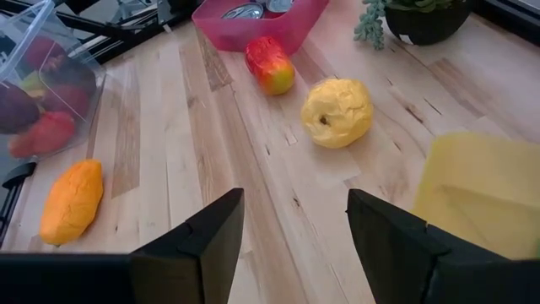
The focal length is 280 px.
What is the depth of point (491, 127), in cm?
26.0
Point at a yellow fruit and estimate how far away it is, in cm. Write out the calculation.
Pixel: (336, 115)
Edge pixels: (305, 128), (368, 96)
Size in pixels = sqrt((368 - 305)^2 + (128 - 96)^2) = 71 px
Physical size ≈ 6.9 cm
Distance = focal length * physical size / size in pixels = 280 * 6.9 / 71 = 27.2 cm
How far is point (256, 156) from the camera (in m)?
0.333
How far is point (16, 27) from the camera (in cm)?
50.7
